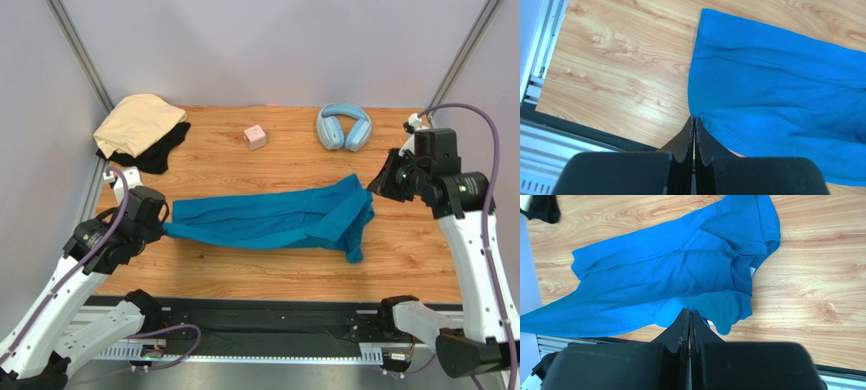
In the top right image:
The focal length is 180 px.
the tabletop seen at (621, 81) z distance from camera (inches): 13.5
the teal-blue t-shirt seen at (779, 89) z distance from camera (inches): 14.4
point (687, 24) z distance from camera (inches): 13.6
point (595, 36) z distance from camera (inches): 13.1
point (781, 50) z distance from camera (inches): 14.2
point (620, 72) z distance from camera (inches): 13.4
